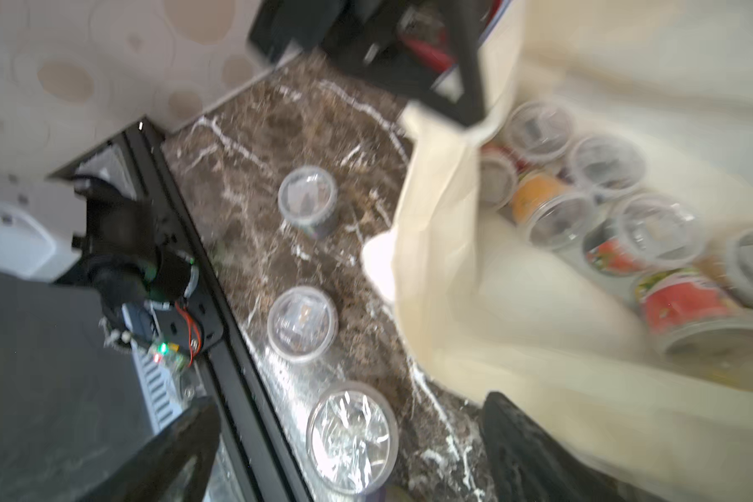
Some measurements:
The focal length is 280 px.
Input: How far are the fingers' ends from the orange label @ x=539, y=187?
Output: The orange label @ x=539, y=187 is 11.5 inches away.
